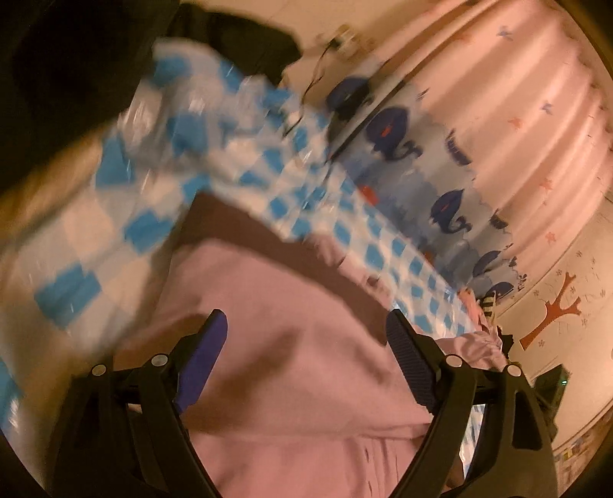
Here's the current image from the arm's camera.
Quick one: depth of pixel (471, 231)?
Approximately 95.0 cm
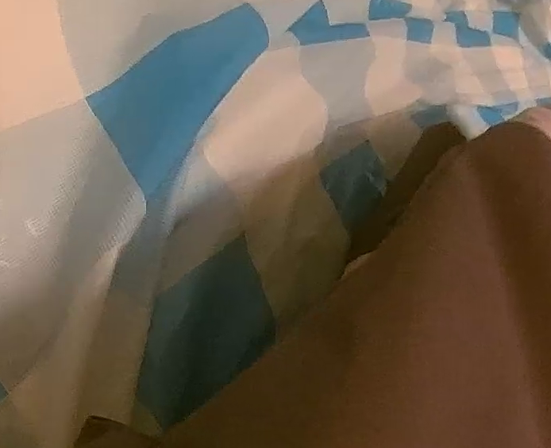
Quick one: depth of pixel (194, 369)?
Approximately 11.9 cm
